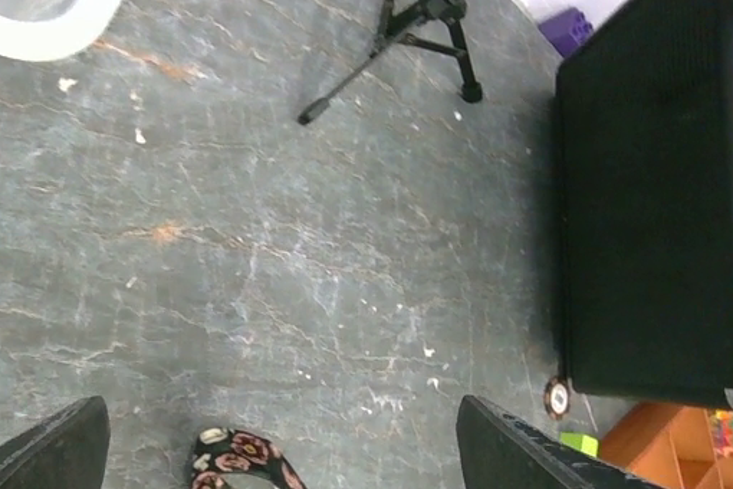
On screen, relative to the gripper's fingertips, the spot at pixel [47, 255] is higher.
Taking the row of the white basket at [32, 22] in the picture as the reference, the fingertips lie below it.
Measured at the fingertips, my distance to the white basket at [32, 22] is 18.3 cm.
